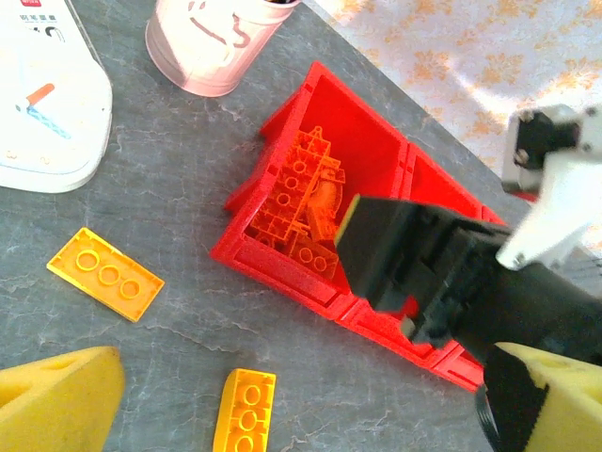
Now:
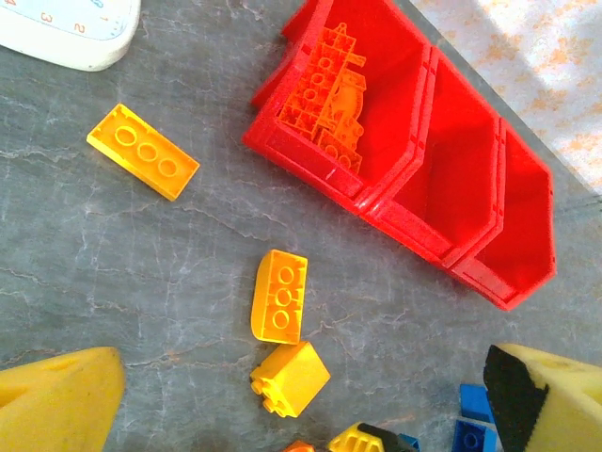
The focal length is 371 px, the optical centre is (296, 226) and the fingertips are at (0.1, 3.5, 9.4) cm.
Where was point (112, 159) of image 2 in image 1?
[72, 284]
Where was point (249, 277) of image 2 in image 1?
[215, 394]
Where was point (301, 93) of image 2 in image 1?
[274, 198]
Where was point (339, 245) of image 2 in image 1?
[314, 347]
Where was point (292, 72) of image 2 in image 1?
[258, 191]
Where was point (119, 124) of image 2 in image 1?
[82, 249]
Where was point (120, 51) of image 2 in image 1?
[87, 177]
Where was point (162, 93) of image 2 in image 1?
[131, 207]
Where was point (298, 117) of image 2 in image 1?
[271, 222]
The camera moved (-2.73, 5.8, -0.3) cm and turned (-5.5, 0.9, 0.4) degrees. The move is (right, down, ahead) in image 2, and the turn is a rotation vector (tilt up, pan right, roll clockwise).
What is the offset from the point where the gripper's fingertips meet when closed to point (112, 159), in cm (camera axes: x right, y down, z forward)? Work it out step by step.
Same point in image 1: (72, 284)
Lens distortion: small
With the camera's turn undone = (72, 284) rotated by (5.5, -0.9, -0.4) degrees = (67, 250)
Disparity in y = 250 - 159 = 91 px
Pixels from centre = 250 - 226 = 24 px
Depth = (focal length * move down - pixels from centre * move ahead) / disparity = (371 * 5.8 - 24 * (-0.3)) / 91 = (2151.8 - (-7.2)) / 91 = 2159 / 91 = 23.7 cm
Right of the camera = (x - centre x) * depth / focal length = (112 - 296) * 23.7 / 371 = -11.8 cm
Down from the camera = (y - centre y) * depth / focal length = (159 - 226) * 23.7 / 371 = -4.3 cm
From the fingertips = (right, down, depth) - fingertips = (-11.8, -4.3, 23.7) - (0.1, 3.5, 9.4) = (-11.9, -7.8, 14.3) cm
Between the fingers? no
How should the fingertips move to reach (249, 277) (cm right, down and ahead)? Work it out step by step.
Same point in image 1: (215, 394)
Lens distortion: small
With the camera's turn undone = (215, 394) rotated by (5.5, -0.9, -0.4) degrees = (213, 354)
Disparity in y = 354 - 277 = 77 px
Pixels from centre = 354 - 226 = 128 px
Depth = (focal length * move down - pixels from centre * move ahead) / disparity = (371 * 5.8 - 128 * (-0.3)) / 77 = (2151.8 - (-38.4)) / 77 = 2190.2 / 77 = 28.4 cm
Right of the camera = (x - centre x) * depth / focal length = (249 - 296) * 28.4 / 371 = -3.6 cm
Down from the camera = (y - centre y) * depth / focal length = (277 - 226) * 28.4 / 371 = 3.9 cm
From the fingertips = (right, down, depth) - fingertips = (-3.6, 3.9, 28.4) - (0.1, 3.5, 9.4) = (-3.7, 0.4, 19.0) cm
Between the fingers? no
